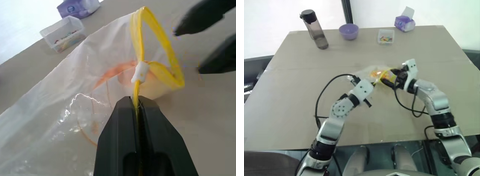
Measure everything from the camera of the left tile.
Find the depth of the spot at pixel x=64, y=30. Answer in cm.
52.0 centimetres
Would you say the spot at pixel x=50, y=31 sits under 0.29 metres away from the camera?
No
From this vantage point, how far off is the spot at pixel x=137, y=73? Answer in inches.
3.8 inches
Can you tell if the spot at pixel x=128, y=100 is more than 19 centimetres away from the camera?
No
